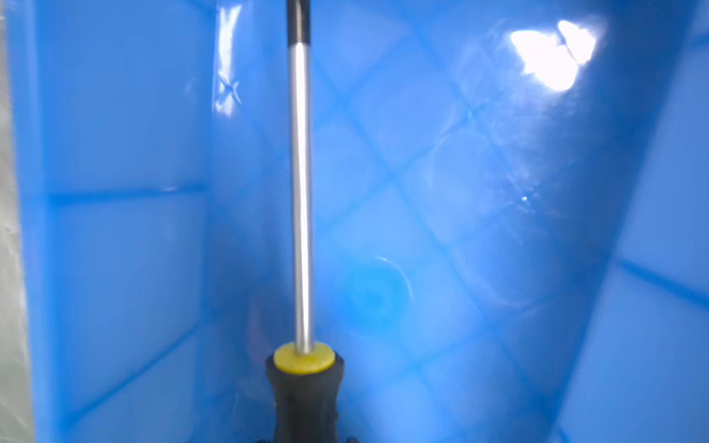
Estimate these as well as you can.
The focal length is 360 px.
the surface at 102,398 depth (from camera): 8.5 cm
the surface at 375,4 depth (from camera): 10.2 cm
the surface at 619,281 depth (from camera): 9.4 cm
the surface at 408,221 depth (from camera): 10.7 cm
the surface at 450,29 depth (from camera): 10.0 cm
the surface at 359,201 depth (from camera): 10.9 cm
